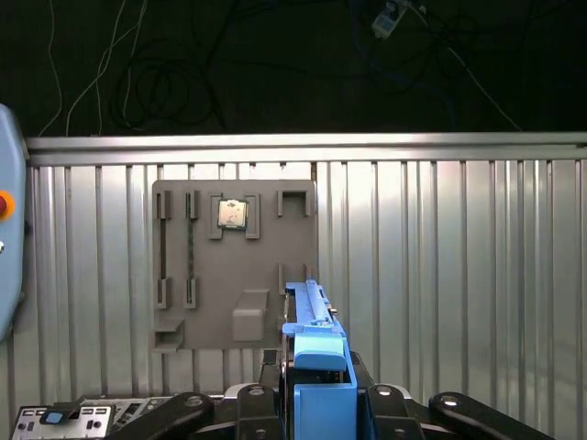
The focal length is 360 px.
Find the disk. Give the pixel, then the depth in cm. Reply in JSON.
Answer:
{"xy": [311, 316], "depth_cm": 16.9}

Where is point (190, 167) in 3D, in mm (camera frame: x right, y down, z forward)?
(-135, -75, 473)

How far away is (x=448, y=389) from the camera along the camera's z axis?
0.482 meters

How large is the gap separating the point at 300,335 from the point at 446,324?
1.326 feet

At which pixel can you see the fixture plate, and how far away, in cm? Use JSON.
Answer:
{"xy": [234, 266], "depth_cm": 46.4}

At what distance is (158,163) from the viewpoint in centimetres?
46.9

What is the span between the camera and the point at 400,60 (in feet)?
4.249

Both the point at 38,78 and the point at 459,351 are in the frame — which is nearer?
the point at 459,351

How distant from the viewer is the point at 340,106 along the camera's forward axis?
1299 millimetres

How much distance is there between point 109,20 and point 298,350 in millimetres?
1550

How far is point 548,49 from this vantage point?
1.311 meters

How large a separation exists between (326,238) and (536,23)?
1.400 m

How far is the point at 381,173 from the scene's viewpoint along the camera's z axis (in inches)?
18.75

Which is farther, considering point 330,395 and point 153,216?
point 153,216

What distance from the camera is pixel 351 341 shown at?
1.567 ft

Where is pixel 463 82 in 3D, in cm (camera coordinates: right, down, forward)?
(61.7, -51.9, 130.5)

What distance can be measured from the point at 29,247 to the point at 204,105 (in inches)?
37.30

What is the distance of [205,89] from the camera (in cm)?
129.0

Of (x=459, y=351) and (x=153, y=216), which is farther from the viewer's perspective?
(x=459, y=351)
